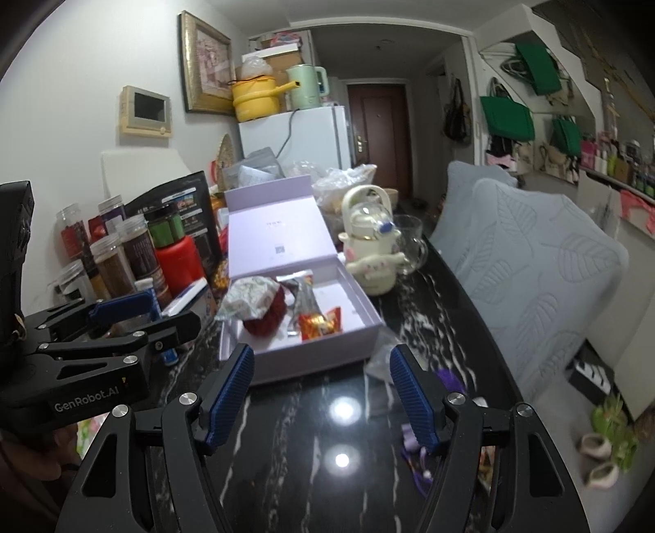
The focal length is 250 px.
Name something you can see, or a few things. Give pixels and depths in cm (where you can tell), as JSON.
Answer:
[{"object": "green toy", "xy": [614, 422]}, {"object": "clear bag", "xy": [378, 359]}, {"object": "red-orange snack packet", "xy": [321, 323], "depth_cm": 36.8}, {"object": "open lilac box", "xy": [360, 335], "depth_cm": 32.4}, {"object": "purple soft toy", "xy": [450, 379], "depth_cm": 27.9}, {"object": "silver sachet", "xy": [305, 299], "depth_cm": 41.0}]

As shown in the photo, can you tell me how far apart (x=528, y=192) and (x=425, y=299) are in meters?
0.367

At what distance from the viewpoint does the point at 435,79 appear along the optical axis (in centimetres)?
211.6

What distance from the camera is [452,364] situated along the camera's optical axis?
30.8 centimetres

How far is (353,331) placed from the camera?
1.042 ft

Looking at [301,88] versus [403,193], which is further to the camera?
[403,193]

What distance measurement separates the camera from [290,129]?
39.83 inches

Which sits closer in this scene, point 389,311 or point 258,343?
point 258,343

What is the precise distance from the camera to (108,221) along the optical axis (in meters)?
0.350

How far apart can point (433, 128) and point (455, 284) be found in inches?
121.36

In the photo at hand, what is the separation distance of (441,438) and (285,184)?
62.9 cm

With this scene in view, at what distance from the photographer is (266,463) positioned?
0.727 feet

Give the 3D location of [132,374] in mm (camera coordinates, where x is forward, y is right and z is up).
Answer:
(78, -80, -40)

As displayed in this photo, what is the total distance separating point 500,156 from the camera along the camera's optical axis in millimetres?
1384

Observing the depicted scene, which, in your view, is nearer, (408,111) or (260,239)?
(260,239)

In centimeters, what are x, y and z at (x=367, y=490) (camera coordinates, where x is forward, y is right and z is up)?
(18.5, 4.5, -21.1)

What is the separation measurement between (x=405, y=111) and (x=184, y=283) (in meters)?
4.051

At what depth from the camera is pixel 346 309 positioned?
0.444 meters
